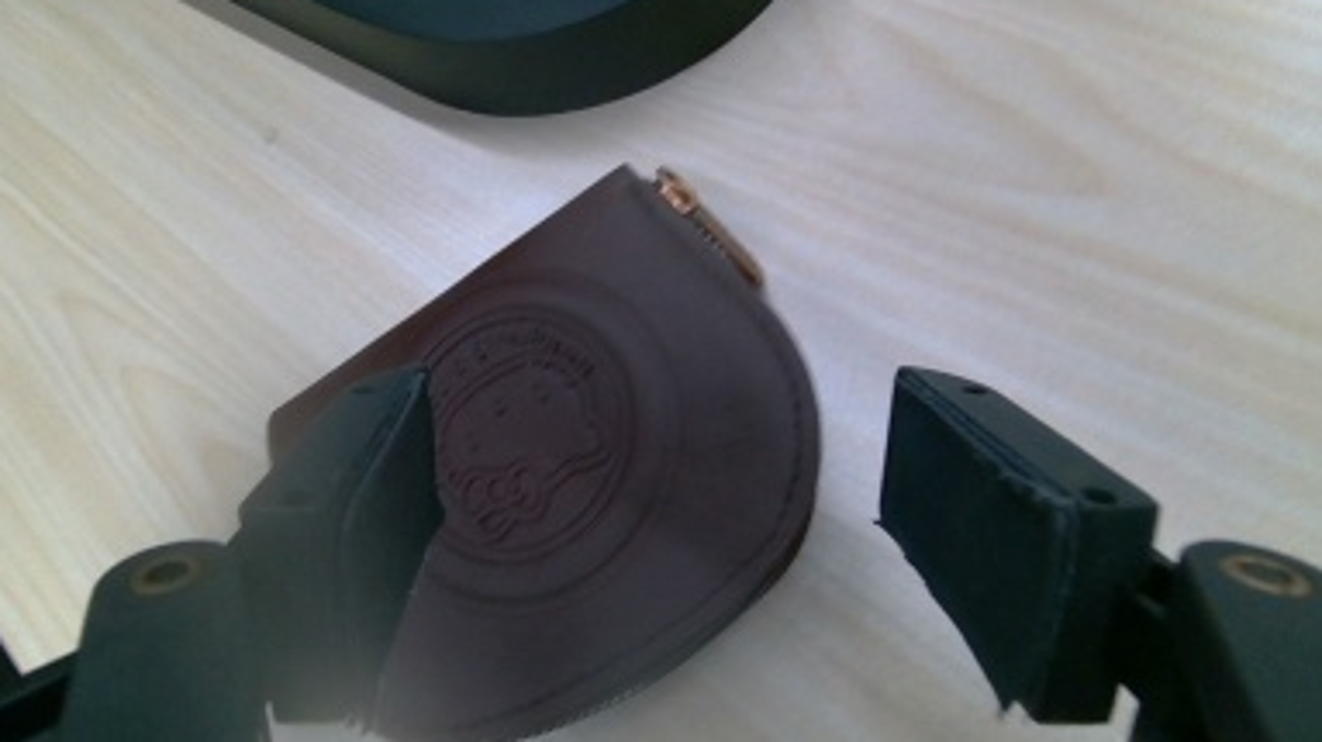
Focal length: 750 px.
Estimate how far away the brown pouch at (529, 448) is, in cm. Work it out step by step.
Actual span: about 8.3 cm
Endpoints: (429, 306), (678, 658)
Span in the image = sqrt((678 - 429)^2 + (658 - 306)^2) = 431 px
Depth = focal length * actual span / span in the image = 750 * 8.3 / 431 = 14.4 cm
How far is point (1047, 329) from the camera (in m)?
0.148
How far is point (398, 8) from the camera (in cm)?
19.7
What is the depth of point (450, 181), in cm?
20.4
